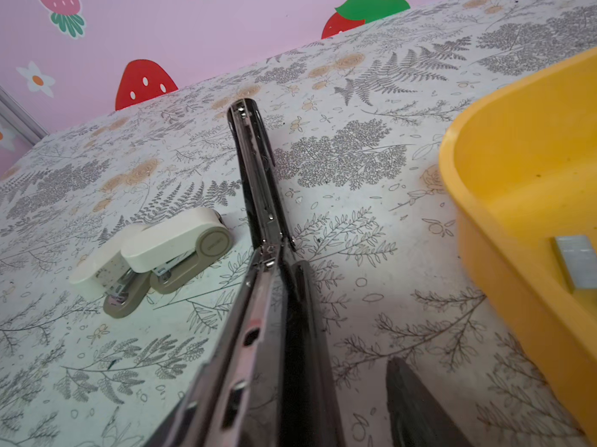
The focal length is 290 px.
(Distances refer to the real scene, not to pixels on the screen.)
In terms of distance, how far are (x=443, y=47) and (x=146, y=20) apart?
1.562 feet

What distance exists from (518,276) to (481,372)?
2.49 inches

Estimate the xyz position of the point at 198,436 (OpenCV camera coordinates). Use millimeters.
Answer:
(-23, 45, 68)

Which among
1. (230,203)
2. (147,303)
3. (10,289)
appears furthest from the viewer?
(10,289)

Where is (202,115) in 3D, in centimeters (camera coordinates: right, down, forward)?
(-13.6, -14.4, 40.7)

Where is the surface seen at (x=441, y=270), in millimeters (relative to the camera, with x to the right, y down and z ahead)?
(78, 24, 154)

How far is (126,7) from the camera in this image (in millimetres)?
473

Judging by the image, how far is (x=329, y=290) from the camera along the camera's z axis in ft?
0.557

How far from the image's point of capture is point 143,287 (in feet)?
0.721

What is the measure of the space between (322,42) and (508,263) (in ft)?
1.468

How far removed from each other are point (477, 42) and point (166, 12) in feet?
1.548

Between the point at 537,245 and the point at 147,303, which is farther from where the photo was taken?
the point at 147,303

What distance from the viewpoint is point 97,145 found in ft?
1.532

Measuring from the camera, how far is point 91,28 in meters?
0.500

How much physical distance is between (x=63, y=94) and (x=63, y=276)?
500 mm

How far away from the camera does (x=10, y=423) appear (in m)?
0.189

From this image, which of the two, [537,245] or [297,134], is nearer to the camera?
[537,245]

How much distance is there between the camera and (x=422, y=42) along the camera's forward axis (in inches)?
13.06

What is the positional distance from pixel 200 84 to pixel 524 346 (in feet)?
1.770

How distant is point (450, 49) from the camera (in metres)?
0.299

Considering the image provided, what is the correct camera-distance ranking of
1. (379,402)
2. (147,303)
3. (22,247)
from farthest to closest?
1. (22,247)
2. (147,303)
3. (379,402)

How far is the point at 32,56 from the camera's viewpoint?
538 millimetres

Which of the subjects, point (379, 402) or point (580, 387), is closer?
point (580, 387)
